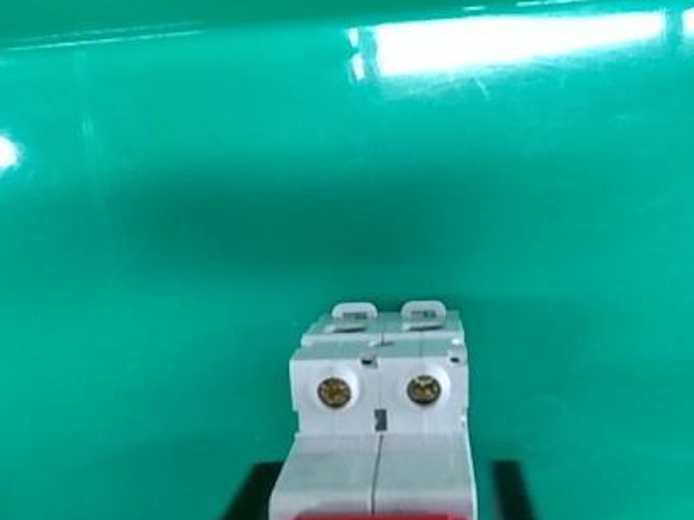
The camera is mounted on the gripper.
<question>Tell me the distance between the circuit breaker at (378, 505) and the spot at pixel (344, 243). In inches, please. A rough figure will do. Don't use digits.</question>
<answer>three inches</answer>
<question>Tell me the distance between the spot at pixel (108, 192) and the spot at pixel (625, 432). In inches, please. A rough figure will do. Don't use digits.</question>
<answer>six inches</answer>
<question>Tell me the distance between the spot at pixel (434, 305) and the spot at pixel (420, 70). In inches, please. A rough figure will do. Don't use digits.</question>
<answer>two inches</answer>
<question>Tell me the distance between the spot at pixel (301, 371) and the spot at pixel (597, 196). In inches, please. A rough figure will do. Don't use digits.</question>
<answer>three inches</answer>
<question>is the camera less than 2 inches away from the circuit breaker at (378, 505)</question>
<answer>no</answer>
<question>Which object has the greater depth, the spot at pixel (108, 192) or the spot at pixel (301, 371)?</question>
<answer>the spot at pixel (108, 192)</answer>
